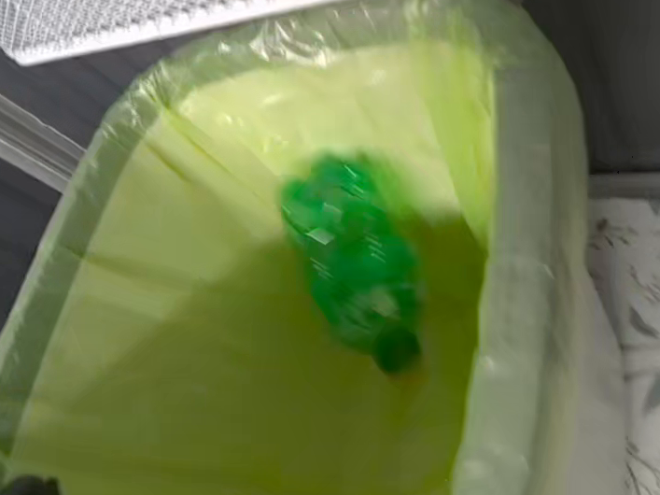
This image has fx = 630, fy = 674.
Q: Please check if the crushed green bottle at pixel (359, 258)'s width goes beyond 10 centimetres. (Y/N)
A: N
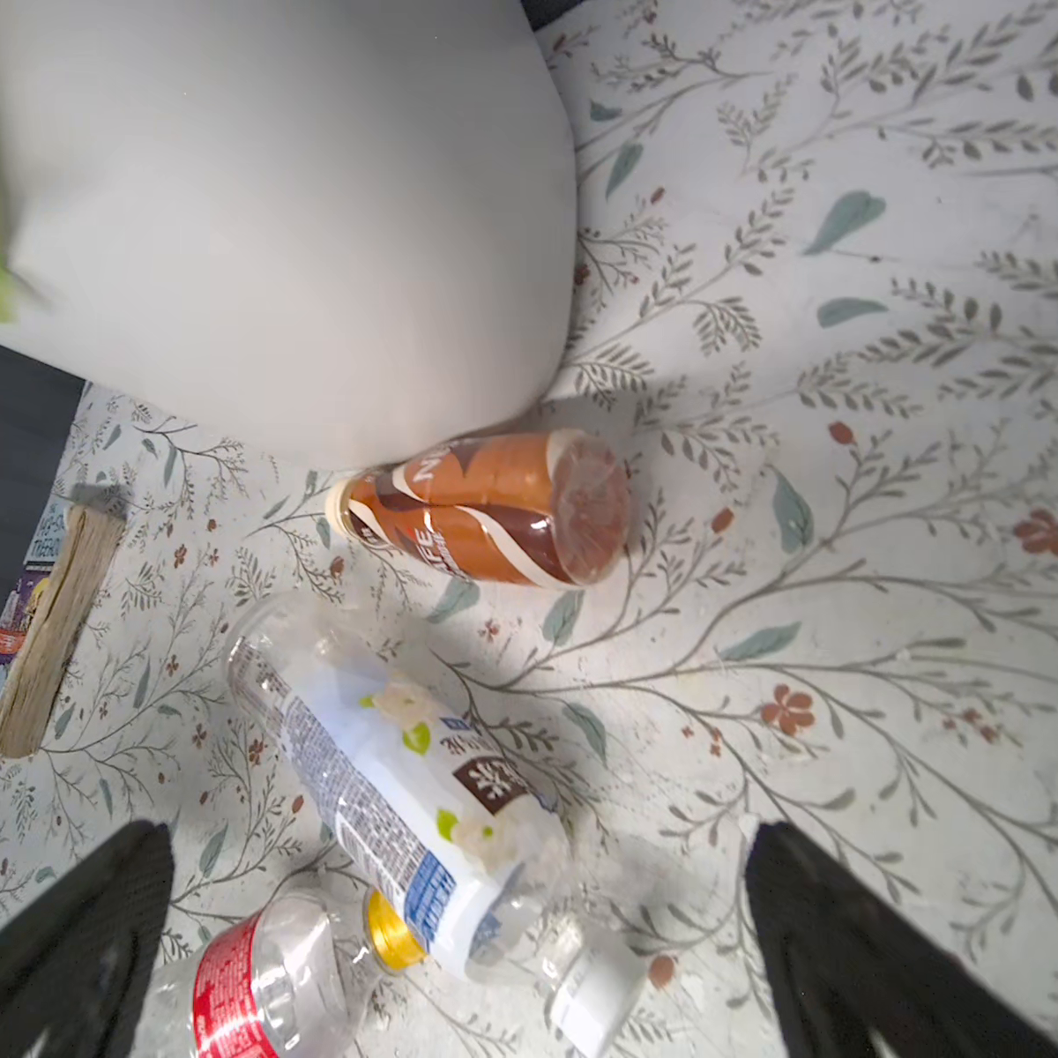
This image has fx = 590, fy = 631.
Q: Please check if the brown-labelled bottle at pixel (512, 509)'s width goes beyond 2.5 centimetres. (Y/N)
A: Y
